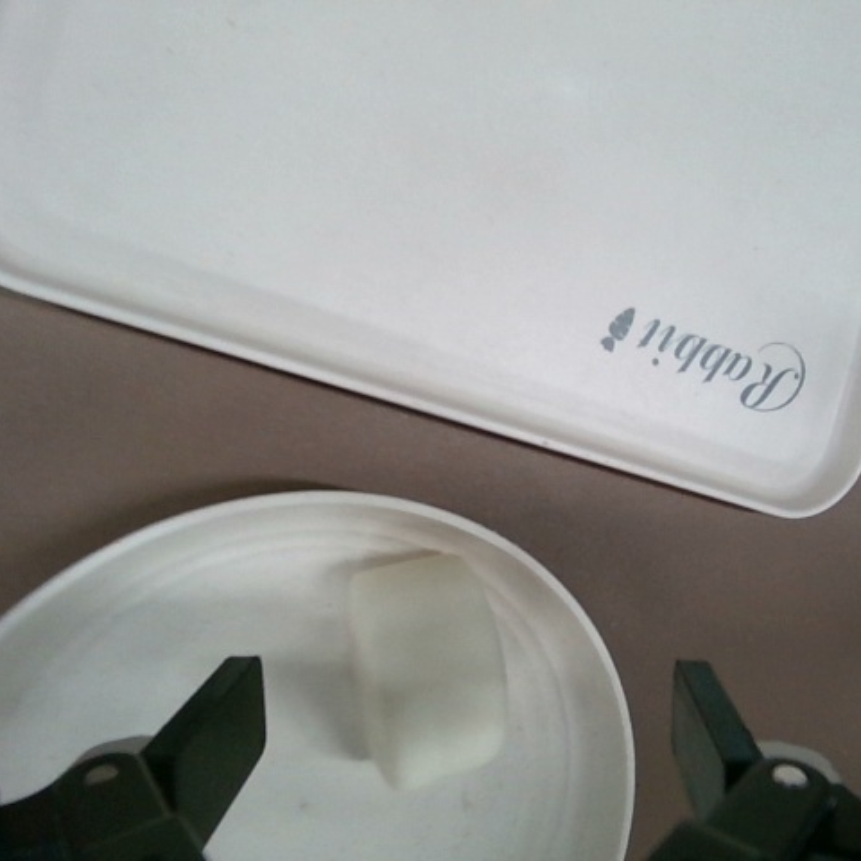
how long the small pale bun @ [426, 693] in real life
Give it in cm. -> 6.0 cm
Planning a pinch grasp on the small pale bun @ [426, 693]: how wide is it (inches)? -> 1.6 in
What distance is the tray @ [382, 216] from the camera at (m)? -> 0.199 m
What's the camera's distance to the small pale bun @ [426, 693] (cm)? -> 18.0 cm
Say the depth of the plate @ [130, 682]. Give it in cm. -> 18.7 cm
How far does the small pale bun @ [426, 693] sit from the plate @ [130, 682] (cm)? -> 8.1 cm
